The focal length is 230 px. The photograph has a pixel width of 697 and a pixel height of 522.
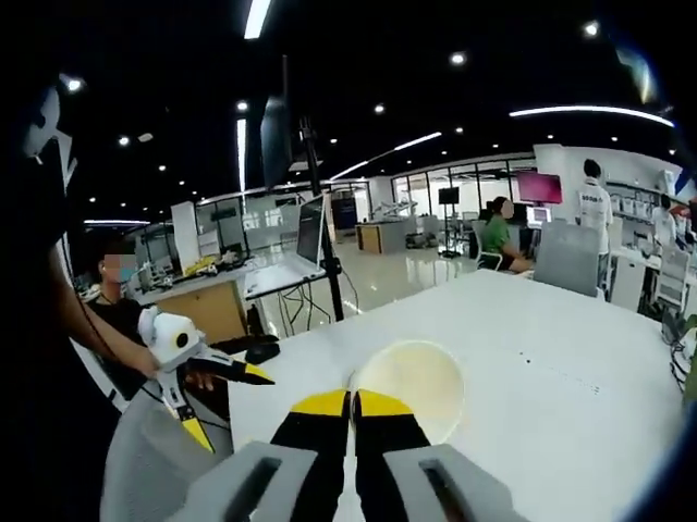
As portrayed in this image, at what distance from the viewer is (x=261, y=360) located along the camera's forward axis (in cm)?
53.5

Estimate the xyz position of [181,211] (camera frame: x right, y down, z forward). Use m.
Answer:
(-4.667, -1.881, 4.886)

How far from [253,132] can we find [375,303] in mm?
3151

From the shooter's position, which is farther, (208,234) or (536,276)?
(208,234)

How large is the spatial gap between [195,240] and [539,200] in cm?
727.2

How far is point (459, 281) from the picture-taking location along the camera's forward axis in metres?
0.938

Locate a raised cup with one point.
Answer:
[405, 383]

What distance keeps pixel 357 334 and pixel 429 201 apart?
17.578 ft

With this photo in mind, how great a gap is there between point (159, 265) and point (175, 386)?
6.933 metres

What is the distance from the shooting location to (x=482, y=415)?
291mm

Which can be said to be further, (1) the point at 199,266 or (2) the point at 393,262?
(2) the point at 393,262

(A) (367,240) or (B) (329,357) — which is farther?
(A) (367,240)

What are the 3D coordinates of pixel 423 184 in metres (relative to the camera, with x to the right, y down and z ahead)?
(1.814, -2.363, 5.150)

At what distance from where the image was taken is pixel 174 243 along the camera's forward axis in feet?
16.321

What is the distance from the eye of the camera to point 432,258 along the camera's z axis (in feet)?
14.682

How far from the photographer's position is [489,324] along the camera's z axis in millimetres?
565

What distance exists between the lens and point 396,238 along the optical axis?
203.69 inches

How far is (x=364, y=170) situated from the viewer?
17.539 feet
